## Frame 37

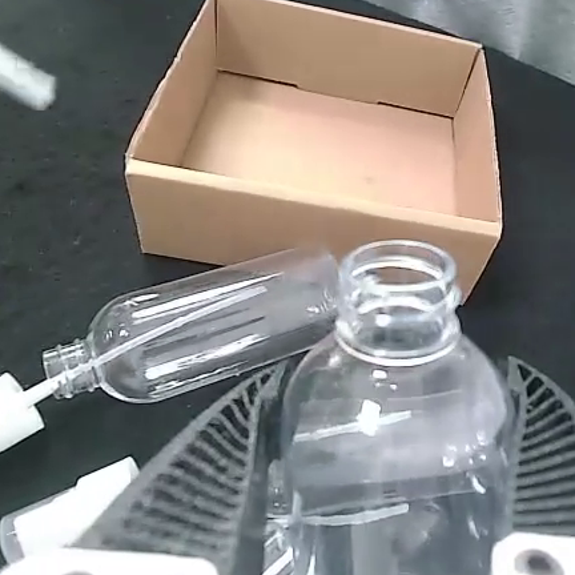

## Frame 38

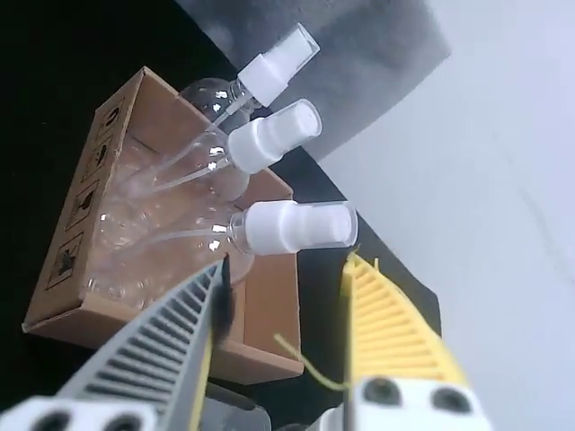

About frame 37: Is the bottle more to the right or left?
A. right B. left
A
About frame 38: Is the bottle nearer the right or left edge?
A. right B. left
B
